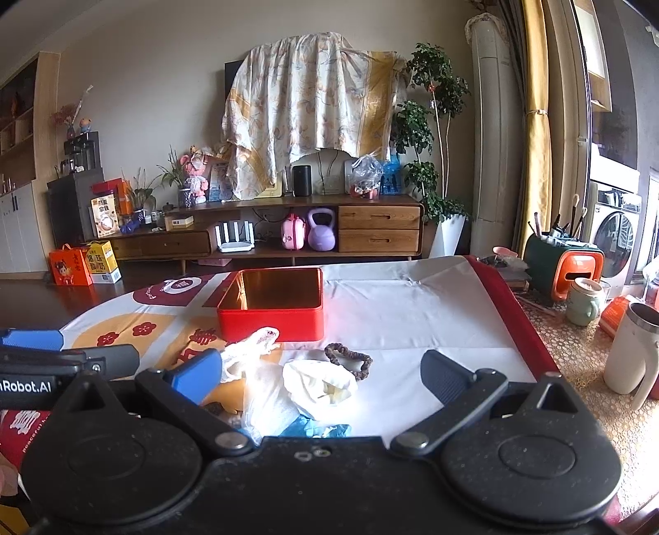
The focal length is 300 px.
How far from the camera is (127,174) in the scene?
6.772 feet

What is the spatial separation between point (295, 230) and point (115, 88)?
2032 mm

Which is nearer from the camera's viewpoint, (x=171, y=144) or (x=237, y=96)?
(x=237, y=96)

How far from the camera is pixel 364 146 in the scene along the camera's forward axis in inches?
73.07

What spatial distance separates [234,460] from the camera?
5.0 centimetres

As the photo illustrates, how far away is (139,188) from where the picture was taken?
2.110 meters

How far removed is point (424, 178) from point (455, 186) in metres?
0.233

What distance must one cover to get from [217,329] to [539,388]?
0.552 meters

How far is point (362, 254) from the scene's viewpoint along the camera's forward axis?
190.4cm

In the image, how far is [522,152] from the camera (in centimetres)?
144.9

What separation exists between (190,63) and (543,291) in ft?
8.158

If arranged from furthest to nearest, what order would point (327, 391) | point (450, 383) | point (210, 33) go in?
point (210, 33)
point (327, 391)
point (450, 383)

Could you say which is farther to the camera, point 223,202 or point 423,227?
point 223,202

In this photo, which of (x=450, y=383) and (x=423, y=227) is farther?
(x=423, y=227)

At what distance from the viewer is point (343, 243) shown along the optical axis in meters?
1.885

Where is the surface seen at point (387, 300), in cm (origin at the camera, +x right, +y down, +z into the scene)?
(13.7, 4.2, 64.0)

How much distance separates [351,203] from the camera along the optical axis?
5.965 ft

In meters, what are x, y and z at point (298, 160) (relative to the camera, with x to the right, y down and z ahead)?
(-0.167, -0.823, 1.992)

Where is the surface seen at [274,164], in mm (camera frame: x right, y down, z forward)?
(-317, -759, 1904)

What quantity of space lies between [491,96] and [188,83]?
2081 millimetres

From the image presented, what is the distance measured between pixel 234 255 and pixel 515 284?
5.645ft

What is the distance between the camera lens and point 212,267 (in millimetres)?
2141

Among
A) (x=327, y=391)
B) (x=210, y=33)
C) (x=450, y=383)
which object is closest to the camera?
(x=450, y=383)
